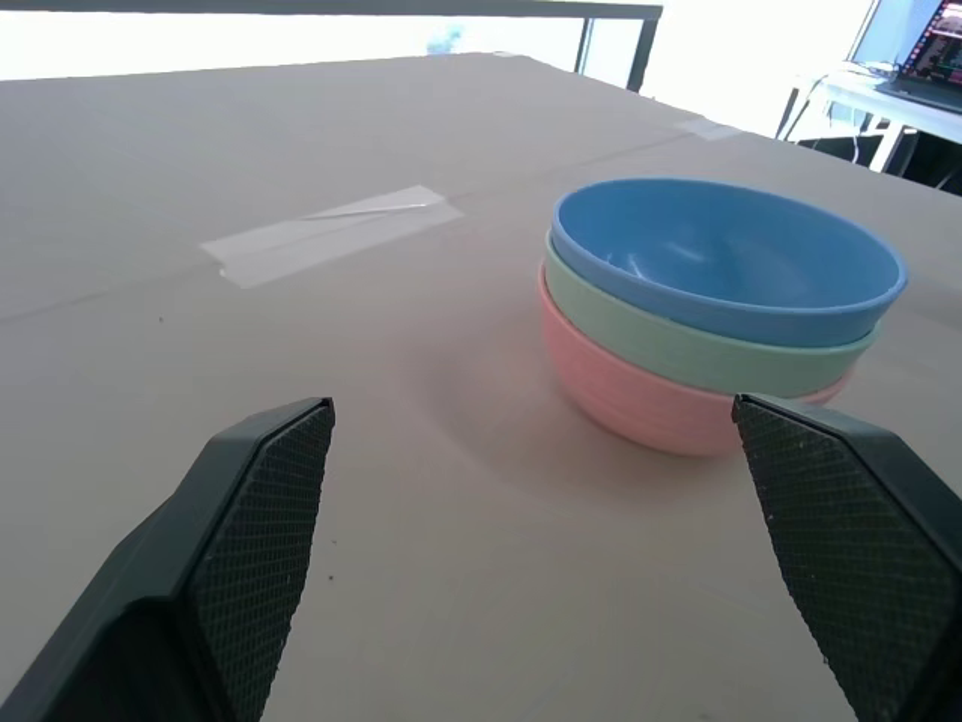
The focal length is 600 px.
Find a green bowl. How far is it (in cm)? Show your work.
Position in the image: (683, 349)
Endpoints: (547, 289), (843, 374)
Apparent size = sqrt((843 - 547)^2 + (374 - 289)^2) = 308 px
Real size: about 10.9 cm
Distance from the camera = focal length * real size / apparent size = 600 * 10.9 / 308 = 21.2 cm
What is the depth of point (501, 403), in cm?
27.0
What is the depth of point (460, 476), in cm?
23.5
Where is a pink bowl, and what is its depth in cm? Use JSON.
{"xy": [639, 409], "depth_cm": 21.6}
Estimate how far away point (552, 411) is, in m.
0.270
